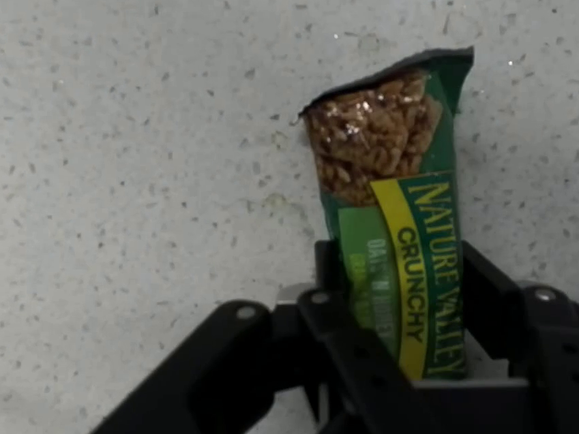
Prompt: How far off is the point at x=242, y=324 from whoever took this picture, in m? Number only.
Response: 0.11

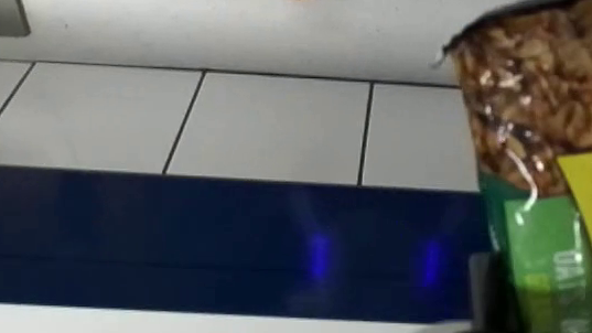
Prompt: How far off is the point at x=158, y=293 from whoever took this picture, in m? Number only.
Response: 0.30

